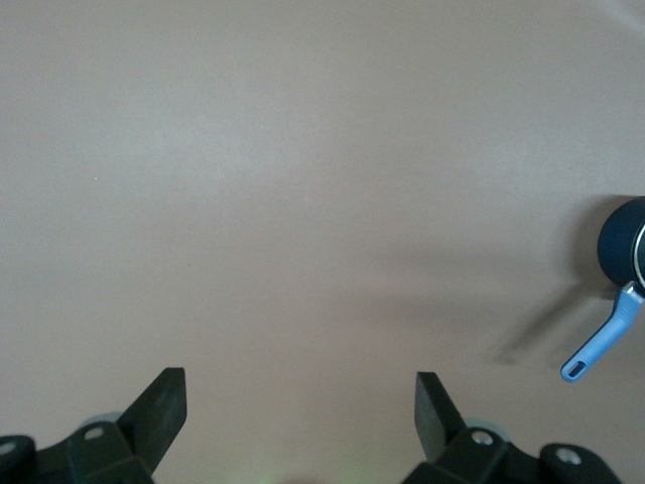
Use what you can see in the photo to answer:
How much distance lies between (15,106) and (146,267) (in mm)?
329

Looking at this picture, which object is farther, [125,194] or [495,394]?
[495,394]

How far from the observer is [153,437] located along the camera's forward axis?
0.125 metres

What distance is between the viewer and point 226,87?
0.619 meters

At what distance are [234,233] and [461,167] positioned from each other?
0.388 m

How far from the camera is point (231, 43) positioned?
61.1cm

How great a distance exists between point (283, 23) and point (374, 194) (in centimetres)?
30.2

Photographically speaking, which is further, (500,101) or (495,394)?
(495,394)

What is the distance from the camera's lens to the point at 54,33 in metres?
0.610

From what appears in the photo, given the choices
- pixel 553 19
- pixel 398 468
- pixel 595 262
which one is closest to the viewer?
pixel 553 19

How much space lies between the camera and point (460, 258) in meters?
0.654

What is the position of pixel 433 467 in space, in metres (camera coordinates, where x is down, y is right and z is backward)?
(0.051, 0.025, -0.089)

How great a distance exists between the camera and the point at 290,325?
67.3cm

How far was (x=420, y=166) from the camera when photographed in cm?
63.4

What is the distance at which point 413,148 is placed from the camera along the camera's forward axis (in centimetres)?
63.0

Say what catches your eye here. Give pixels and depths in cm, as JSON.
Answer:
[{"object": "saucepan", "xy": [620, 242], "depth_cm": 59.5}]

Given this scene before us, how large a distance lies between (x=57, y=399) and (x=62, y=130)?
1.547ft

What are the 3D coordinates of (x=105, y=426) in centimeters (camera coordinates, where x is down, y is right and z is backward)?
(5.3, -6.5, -11.5)
